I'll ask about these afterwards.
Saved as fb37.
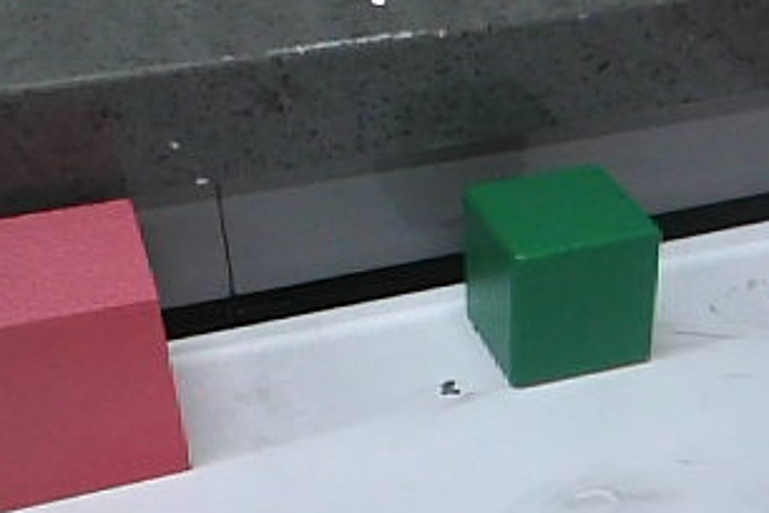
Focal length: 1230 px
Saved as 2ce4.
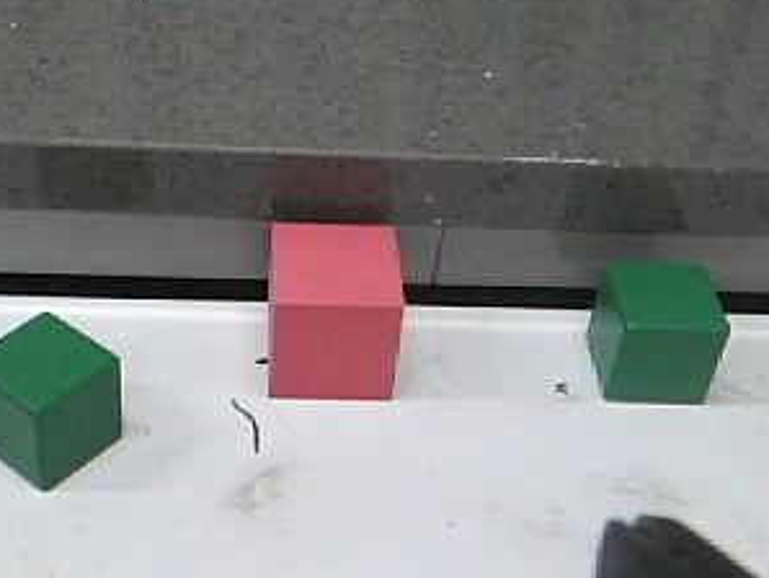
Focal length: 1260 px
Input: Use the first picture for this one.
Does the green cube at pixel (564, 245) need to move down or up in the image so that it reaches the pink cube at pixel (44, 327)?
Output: down
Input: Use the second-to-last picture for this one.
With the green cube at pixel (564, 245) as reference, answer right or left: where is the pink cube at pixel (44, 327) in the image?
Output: left
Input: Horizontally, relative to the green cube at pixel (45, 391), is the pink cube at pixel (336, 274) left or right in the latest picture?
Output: right
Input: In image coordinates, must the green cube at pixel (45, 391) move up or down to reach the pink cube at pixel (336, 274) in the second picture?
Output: up
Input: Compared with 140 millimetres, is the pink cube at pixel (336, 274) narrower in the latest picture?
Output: yes
